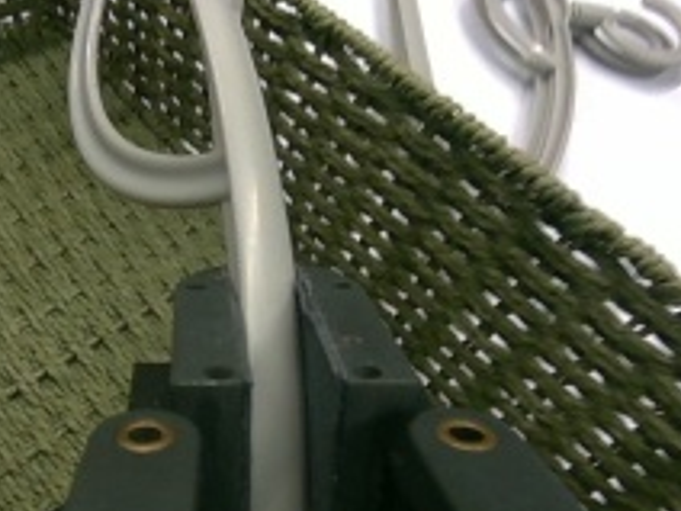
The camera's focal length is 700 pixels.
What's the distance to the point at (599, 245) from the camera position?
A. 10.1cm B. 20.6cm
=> B. 20.6cm
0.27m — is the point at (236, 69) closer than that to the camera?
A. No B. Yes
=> B. Yes
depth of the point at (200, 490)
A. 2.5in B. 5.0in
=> A. 2.5in
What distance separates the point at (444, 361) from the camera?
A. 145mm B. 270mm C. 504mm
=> B. 270mm
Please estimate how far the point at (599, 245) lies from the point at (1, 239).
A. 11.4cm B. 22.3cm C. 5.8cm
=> B. 22.3cm
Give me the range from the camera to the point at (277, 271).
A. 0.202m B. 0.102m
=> B. 0.102m
